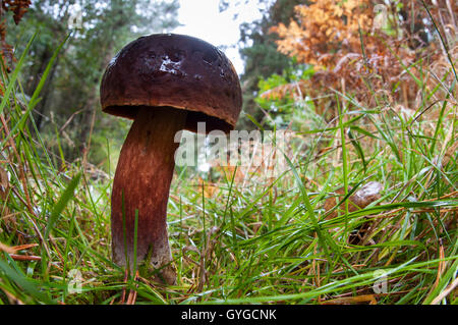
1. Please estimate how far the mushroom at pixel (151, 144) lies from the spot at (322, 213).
Somewhere around 5.4 inches.
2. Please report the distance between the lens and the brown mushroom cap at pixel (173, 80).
It's 8.4 inches away.
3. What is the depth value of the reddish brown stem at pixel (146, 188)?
The camera is 9.5 inches from the reddish brown stem at pixel (146, 188).
